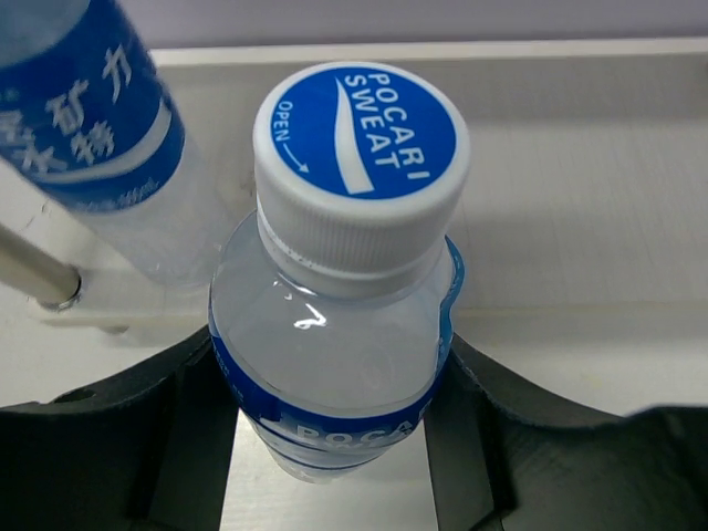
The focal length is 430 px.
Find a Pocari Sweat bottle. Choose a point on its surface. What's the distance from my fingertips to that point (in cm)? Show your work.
Where the fingertips would meet: at (335, 319), depth ≈ 14.9 cm
Pocari Sweat bottle: at (92, 127), depth ≈ 13.4 cm
Ahead = object depth − fingertip depth = 13.4 − 14.9 = -1.5 cm
Right of the fingertips ≈ -7.5 cm
Down from the fingertips ≈ -6.2 cm
Straight-line distance = √(ahead² + right² + down²) = √((-1.5)² + (-7.5)² + (-6.2)²) = 9.8 cm
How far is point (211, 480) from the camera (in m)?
0.107
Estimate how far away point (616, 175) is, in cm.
28.3
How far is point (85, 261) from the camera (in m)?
0.262
